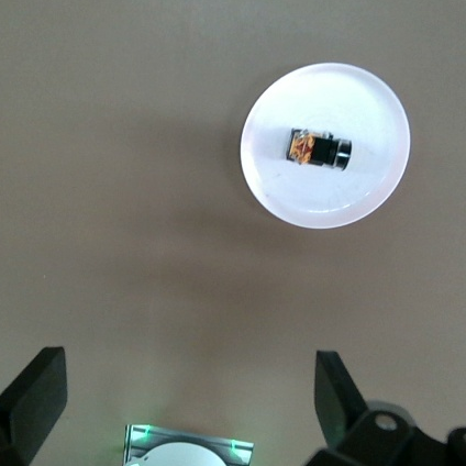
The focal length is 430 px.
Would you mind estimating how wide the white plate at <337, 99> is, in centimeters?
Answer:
18.6 cm
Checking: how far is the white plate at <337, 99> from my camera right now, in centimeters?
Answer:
46.4 cm
